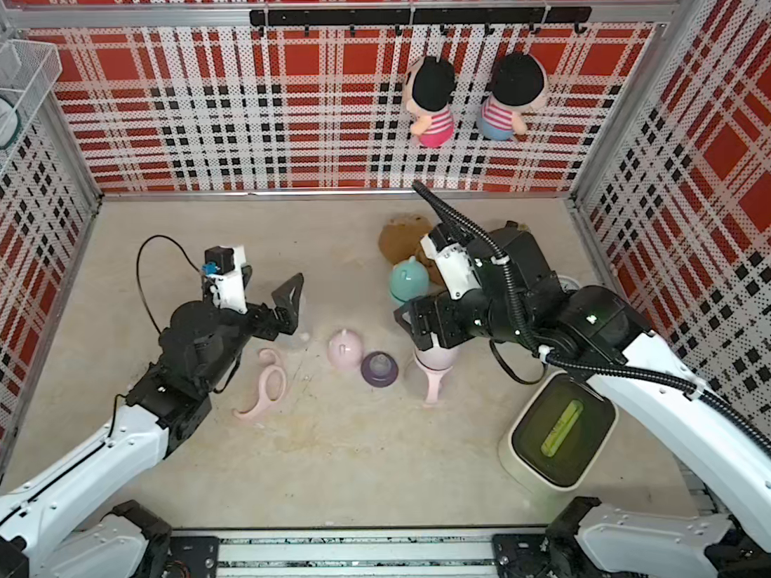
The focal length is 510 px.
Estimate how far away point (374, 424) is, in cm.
89.4
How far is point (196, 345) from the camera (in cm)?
58.3
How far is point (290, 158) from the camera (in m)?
1.235
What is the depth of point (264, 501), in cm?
81.3
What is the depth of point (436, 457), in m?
0.849
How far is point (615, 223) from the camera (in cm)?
115.0
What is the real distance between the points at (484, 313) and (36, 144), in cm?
93.9
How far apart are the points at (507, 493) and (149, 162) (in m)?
1.000
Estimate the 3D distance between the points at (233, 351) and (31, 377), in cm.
57.0
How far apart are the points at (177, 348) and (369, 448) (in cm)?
44.0
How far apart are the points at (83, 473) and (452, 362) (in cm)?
54.0
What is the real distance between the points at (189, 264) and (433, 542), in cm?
56.1
